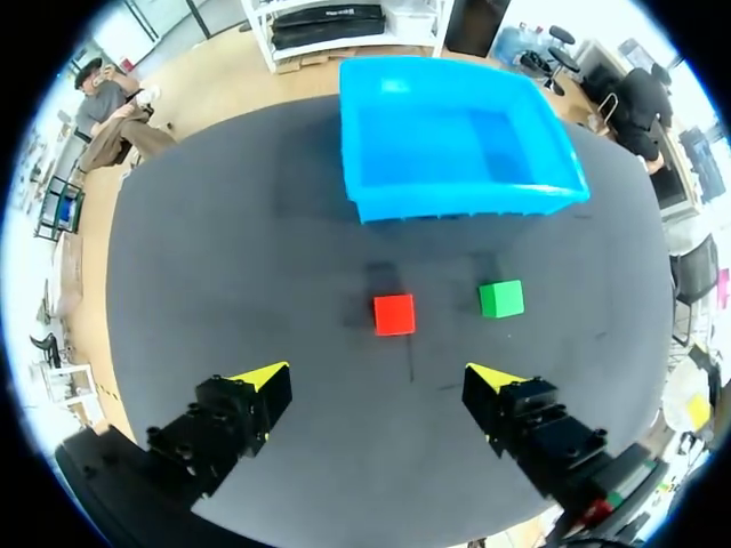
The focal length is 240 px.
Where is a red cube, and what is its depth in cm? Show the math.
Position in the image: (394, 308)
Edges: (374, 316), (413, 313)
Span in the image = √((413 − 374)² + (316 − 313)²) = 39 px
Physical span ≈ 3.0 cm
Distance = focal length × physical span ÷ span in the image = 240 × 3.0 ÷ 39 = 18.5 cm
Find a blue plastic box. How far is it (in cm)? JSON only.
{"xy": [448, 137], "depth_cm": 22.3}
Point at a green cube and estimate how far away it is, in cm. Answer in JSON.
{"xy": [500, 299], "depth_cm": 18.2}
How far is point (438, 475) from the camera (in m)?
0.19
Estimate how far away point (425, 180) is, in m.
0.22
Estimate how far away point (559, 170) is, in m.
0.18
